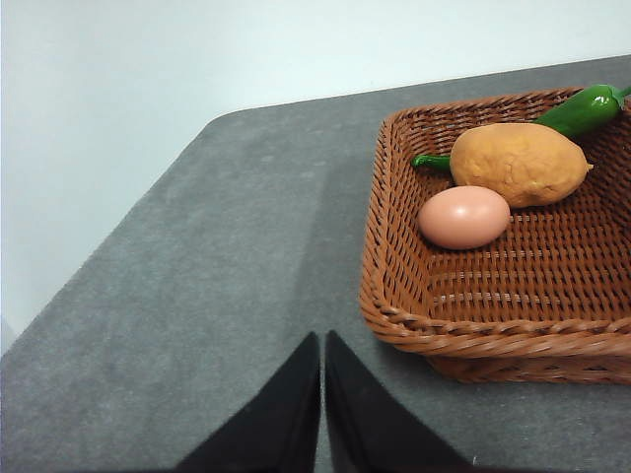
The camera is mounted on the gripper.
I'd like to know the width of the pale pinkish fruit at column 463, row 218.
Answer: 6.0 cm
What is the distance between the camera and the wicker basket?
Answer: 20.6 cm
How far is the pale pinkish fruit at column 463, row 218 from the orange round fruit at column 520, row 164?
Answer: 5.9 cm
